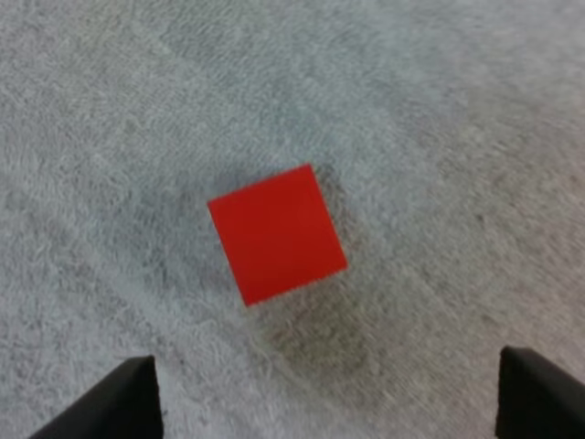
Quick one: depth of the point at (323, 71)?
Around 8.9 inches
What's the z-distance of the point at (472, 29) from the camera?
Around 9.0 inches
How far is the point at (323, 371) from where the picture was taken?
Around 9.2 inches
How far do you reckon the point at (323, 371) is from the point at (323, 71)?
Around 4.9 inches
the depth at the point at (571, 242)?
Around 9.3 inches
